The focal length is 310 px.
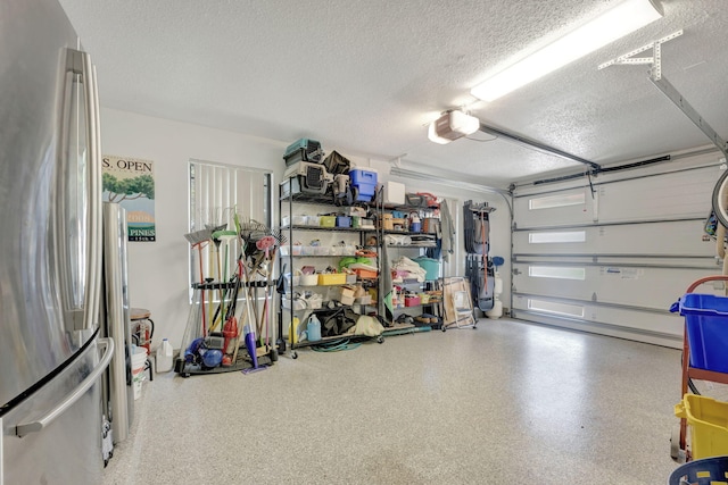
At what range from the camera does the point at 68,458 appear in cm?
84

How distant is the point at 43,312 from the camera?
709 mm

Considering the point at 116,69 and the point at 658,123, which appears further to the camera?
the point at 658,123

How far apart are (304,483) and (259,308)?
8.51 feet

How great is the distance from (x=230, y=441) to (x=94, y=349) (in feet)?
4.06

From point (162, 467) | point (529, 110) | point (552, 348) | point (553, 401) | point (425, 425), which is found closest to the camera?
point (162, 467)

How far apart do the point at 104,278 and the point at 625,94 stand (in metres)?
4.39

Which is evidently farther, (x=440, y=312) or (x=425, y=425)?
(x=440, y=312)

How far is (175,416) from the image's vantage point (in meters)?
2.24

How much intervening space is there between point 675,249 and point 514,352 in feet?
9.13

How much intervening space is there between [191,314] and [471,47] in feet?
11.7

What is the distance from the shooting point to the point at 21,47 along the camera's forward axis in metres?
0.65

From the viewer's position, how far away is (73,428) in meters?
0.88

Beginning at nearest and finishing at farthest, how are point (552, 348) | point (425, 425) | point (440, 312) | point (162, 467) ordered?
point (162, 467) → point (425, 425) → point (552, 348) → point (440, 312)

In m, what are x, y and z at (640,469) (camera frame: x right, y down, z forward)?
(1.55, 1.28, 1.73)

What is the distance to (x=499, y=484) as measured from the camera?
63.1 inches

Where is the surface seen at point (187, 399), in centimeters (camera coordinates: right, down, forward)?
(-144, 127, 250)

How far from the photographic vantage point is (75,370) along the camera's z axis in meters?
0.87

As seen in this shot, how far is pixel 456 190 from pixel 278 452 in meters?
5.36

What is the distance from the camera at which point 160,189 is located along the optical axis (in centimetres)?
335

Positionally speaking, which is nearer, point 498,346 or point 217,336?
point 217,336

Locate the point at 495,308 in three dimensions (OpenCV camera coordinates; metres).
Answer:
(2.59, 1.30, 6.06)

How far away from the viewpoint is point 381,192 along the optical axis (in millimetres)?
4441
